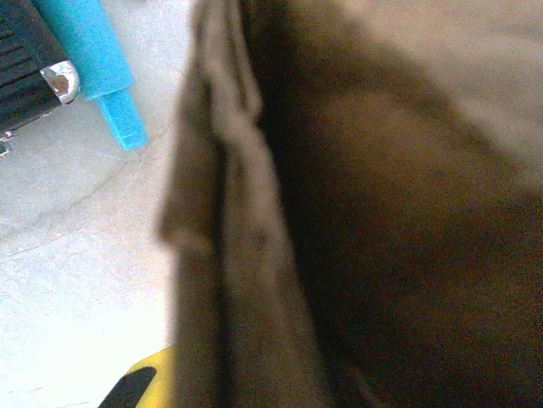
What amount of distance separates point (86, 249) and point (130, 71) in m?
0.120

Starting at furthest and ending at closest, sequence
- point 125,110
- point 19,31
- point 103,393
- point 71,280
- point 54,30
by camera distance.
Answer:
1. point 103,393
2. point 71,280
3. point 125,110
4. point 54,30
5. point 19,31

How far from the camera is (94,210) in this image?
0.733 ft

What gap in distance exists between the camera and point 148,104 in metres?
0.229

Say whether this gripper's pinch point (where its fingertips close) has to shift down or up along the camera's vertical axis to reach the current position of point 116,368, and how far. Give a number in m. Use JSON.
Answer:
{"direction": "down", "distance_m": 0.089}

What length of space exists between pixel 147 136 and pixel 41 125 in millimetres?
61

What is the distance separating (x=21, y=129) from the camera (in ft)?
0.637

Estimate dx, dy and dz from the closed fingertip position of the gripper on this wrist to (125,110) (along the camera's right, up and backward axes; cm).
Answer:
(-8.6, 9.2, -10.7)

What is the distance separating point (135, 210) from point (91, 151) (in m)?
0.049

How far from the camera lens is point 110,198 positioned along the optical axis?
0.227 m

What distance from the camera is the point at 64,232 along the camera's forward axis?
8.52 inches

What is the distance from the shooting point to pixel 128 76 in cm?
19.6

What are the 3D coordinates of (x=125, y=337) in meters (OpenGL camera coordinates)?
(-0.107, -0.100, -0.251)

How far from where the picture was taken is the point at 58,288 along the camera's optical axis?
221mm

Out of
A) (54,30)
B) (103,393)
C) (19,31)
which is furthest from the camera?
(103,393)

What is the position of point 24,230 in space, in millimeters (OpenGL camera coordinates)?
(-150, -16, -204)

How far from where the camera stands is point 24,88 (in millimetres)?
141

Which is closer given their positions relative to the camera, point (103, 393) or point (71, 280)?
point (71, 280)

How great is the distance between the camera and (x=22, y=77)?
0.457ft

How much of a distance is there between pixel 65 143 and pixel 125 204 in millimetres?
53

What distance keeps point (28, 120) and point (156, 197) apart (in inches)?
4.02

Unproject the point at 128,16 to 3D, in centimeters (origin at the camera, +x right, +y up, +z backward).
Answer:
(-8.9, 12.1, -21.2)

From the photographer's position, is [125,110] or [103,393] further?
[103,393]

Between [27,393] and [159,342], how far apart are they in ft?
0.291

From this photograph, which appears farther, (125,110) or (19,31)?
(125,110)

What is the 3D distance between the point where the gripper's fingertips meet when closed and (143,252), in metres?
0.179
